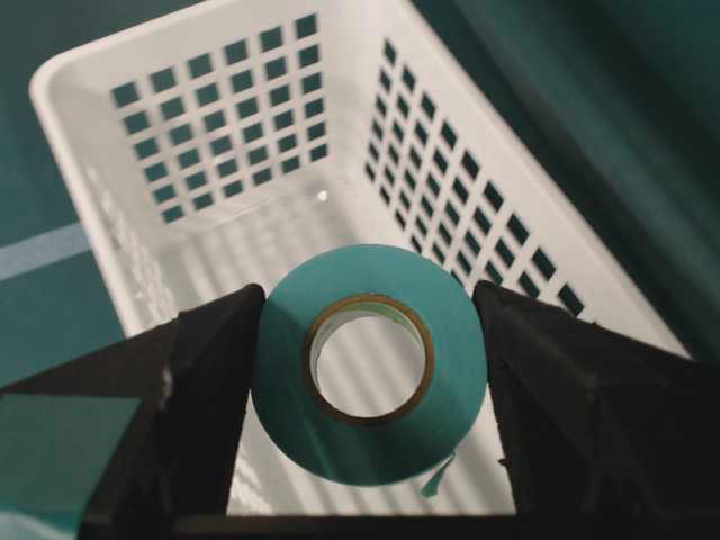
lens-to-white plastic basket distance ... 32.6 centimeters
